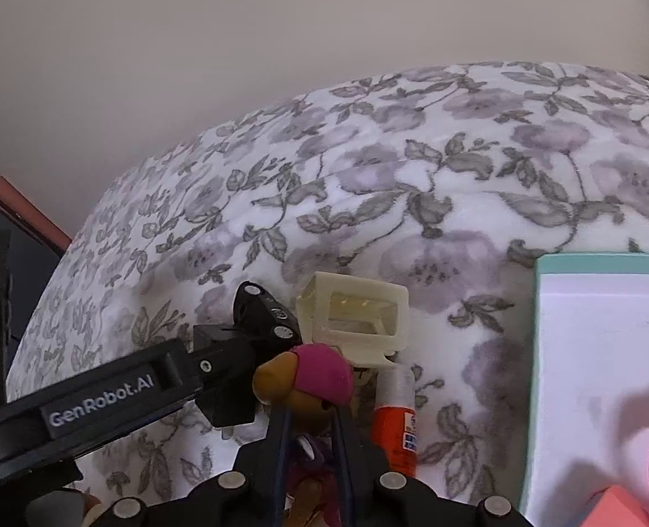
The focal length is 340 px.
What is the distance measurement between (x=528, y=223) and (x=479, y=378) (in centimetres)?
9.8

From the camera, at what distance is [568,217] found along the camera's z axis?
16.7 cm

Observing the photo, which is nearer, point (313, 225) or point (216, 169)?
point (313, 225)

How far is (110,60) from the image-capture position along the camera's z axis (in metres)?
0.475

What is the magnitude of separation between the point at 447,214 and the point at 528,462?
6.06 inches

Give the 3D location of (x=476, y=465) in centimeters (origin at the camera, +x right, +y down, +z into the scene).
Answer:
(6.9, 8.5, 12.1)

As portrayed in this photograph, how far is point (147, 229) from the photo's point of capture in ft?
1.375

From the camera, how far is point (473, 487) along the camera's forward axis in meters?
0.115

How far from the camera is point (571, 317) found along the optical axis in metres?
0.137

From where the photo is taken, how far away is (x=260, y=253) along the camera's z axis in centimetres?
26.8

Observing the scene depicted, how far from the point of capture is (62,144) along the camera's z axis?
711mm

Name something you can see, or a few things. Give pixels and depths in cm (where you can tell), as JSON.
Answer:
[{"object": "glue stick", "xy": [396, 422], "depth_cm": 13.2}, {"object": "pink cap", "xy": [309, 386], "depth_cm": 12.3}, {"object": "tray", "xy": [544, 378]}, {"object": "bed", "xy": [413, 199], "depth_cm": 22.8}]

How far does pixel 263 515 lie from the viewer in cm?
6.1

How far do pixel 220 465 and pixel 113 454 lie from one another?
0.127 meters

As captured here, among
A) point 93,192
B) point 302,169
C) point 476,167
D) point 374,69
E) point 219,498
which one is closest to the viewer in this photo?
point 219,498

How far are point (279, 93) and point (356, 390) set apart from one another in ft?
1.449

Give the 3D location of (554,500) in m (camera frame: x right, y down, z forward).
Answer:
(0.099, 0.092, 0.093)
